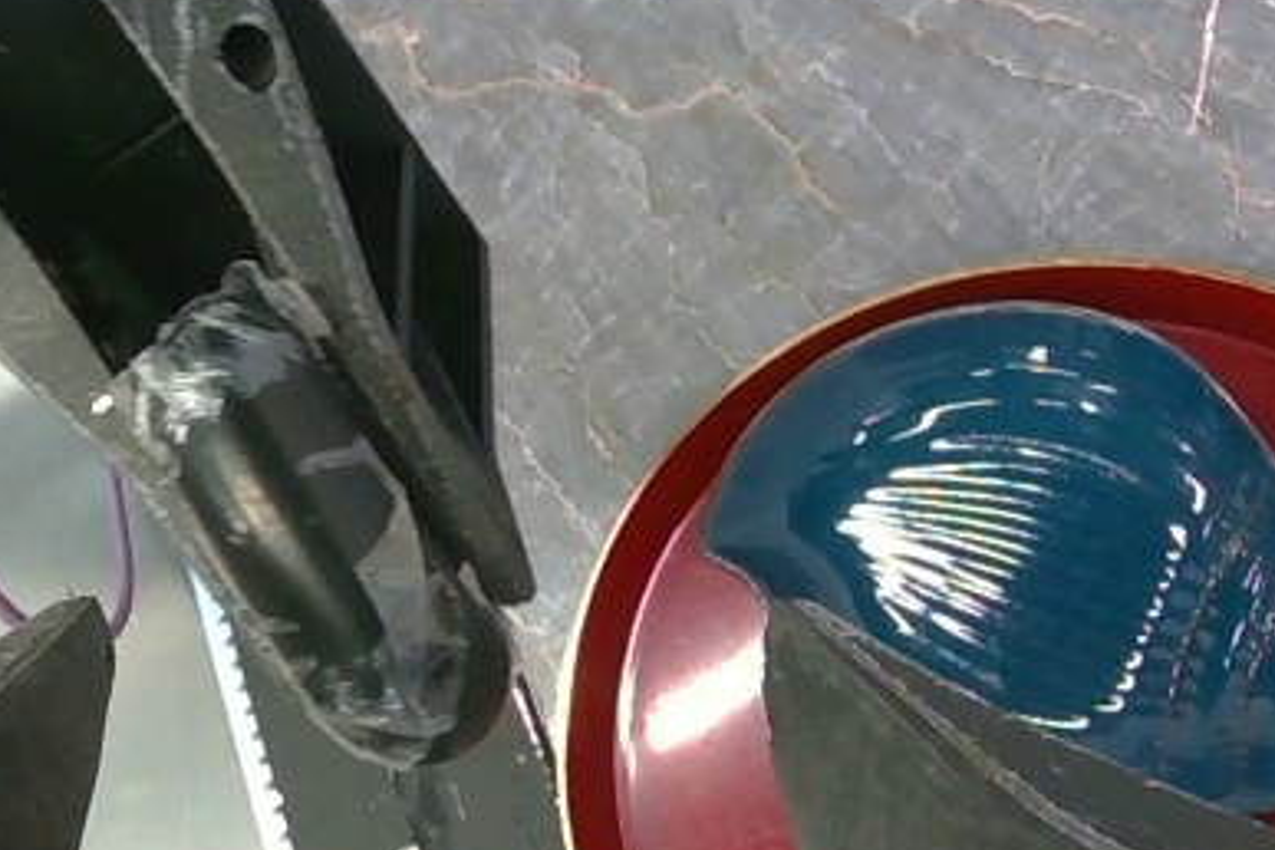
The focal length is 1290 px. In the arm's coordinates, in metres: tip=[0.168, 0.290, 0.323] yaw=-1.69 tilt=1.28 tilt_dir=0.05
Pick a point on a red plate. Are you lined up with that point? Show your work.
Red plate: at (680, 848)
Spot straight below the gripper: (485, 654)
Gap right in the picture ≈ -0.077 m (measured in the arm's xy plane; from this camera angle, the point appears right of the landing spot)
Gap up in the picture ≈ -0.002 m
Picture right, in the arm's axes = (cos(yaw), sin(yaw)) = (cos(-1.69), sin(-1.69)) = (-0.119, -0.993)
Picture up, in the arm's axes = (-sin(yaw), cos(yaw)) = (0.993, -0.119)
Move = gap right * picture right + gap up * picture up = -0.077 * (-0.119, -0.993) + (-0.002) * (0.993, -0.119) = (0.007, 0.077) m
New position = tip + move = (0.168, 0.290) + (0.007, 0.077) = (0.175, 0.367) m
Length of the move = sqrt(0.007^2 + 0.077^2) = 0.077 m
Lined up (within 0.02 m)? 0.077 >= 0.02, so no
